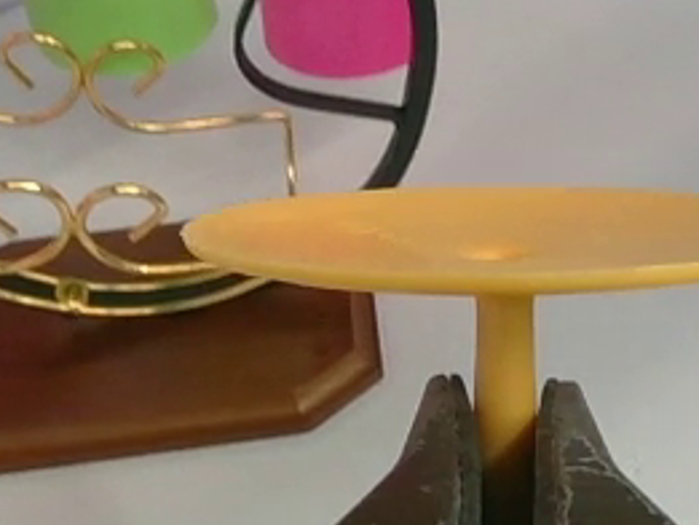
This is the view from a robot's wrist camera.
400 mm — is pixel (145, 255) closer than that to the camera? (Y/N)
N

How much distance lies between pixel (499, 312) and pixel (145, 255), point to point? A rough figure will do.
The direct distance between pixel (499, 312) and pixel (145, 255) works out to 425 mm.

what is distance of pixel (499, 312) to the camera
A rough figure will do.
The distance between the camera and pixel (499, 312) comes out to 117 mm.

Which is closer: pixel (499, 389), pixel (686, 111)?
Between pixel (499, 389) and pixel (686, 111), the one closer to the camera is pixel (499, 389).

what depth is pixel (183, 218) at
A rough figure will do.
The camera sees pixel (183, 218) at a depth of 579 mm.

